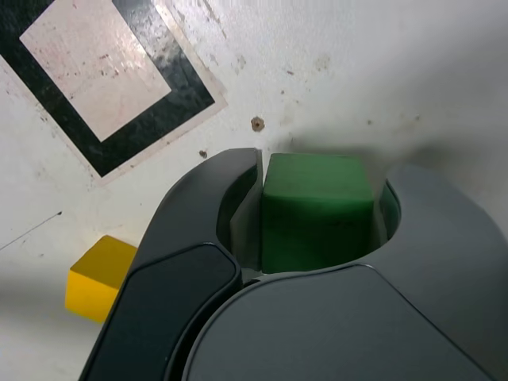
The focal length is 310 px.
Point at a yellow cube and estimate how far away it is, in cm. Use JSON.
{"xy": [100, 278], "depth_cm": 20.3}
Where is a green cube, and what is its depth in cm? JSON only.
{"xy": [317, 214], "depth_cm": 10.6}
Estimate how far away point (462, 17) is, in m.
0.137
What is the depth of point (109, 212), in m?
0.221
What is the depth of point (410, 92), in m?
0.153
